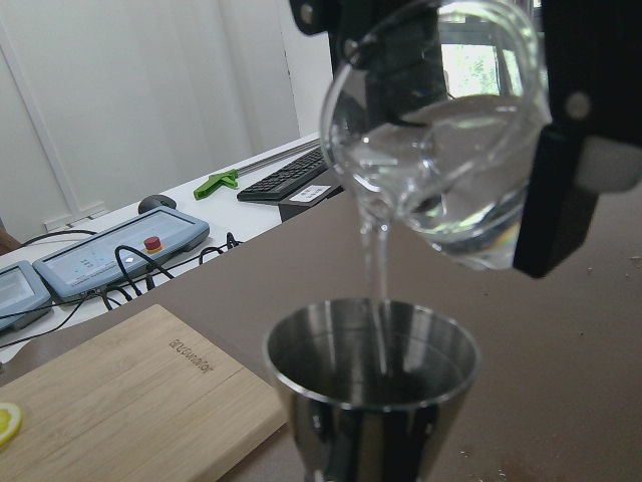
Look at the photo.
The tumbler at (441, 150) appears at a camera distance of 0.162 m.
Between pixel (31, 467) and pixel (396, 38), the lens is nearest to pixel (396, 38).
Of the two, the jigger at (370, 373) and pixel (50, 139), the one nearest the camera is the jigger at (370, 373).
By my estimate, pixel (565, 358) is 0.380 m from the camera.
In this image, the depth of pixel (314, 173) is roughly 1.156 m.
